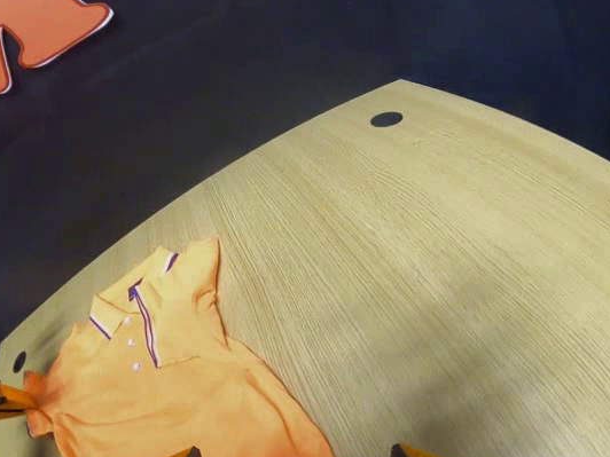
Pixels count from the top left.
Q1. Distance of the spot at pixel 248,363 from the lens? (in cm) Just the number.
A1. 30.5

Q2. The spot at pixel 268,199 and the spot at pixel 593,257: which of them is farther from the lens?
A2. spot at pixel 268,199

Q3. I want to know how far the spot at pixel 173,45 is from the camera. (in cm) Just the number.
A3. 45.0

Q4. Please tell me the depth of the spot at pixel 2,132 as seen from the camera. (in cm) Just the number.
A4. 40.1

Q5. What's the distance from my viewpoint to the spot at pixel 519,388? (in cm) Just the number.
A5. 20.5

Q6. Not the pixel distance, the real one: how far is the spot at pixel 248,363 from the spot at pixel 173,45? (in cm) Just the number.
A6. 49.0

